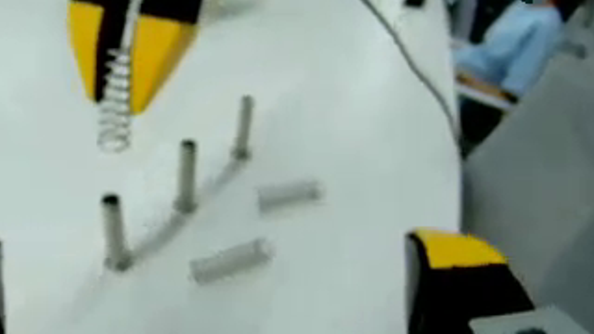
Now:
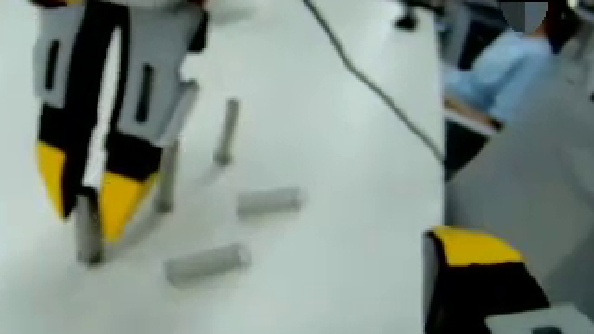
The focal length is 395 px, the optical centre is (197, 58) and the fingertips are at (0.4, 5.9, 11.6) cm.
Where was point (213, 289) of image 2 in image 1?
[237, 285]
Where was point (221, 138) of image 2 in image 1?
[238, 135]
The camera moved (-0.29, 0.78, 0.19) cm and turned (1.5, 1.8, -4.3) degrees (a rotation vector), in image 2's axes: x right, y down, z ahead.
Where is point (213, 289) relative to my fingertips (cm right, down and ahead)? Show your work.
In image 1: (237, 285)
Lens distortion: too large to triangulate
Depth by eye ≈ 20.9 cm
Right of the camera ≈ 1.0 cm
Down from the camera ≈ 13.9 cm
From the fingertips = (right, down, depth) − fingertips = (1.0, 13.9, 20.9) − (0.4, 5.9, 11.6) = (0.6, 8.0, 9.3) cm
Between the fingers? no
